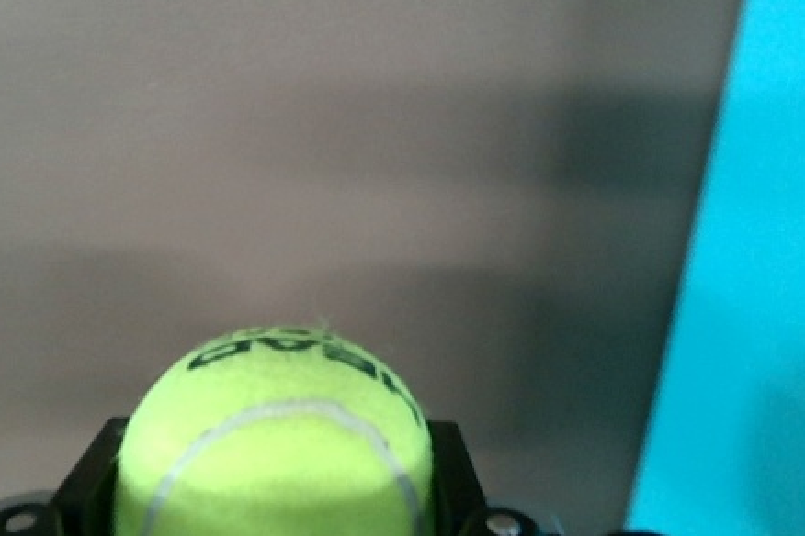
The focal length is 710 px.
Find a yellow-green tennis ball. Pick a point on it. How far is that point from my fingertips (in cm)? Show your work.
Where the fingertips would meet: pixel (286, 454), depth ≈ 16.4 cm
Yellow-green tennis ball: pixel (274, 496), depth ≈ 12.1 cm
Ahead = object depth - fingertip depth = 12.1 - 16.4 = -4.3 cm
Right of the fingertips ≈ 0.1 cm
Down from the fingertips ≈ -0.8 cm
Distance = sqrt(ahead^2 + right^2 + down^2) = sqrt((-4.3)^2 + 0.1^2 + (-0.8)^2) = 4.4 cm
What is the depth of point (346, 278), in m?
0.209
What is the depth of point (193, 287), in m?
0.206
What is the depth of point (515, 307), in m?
0.215
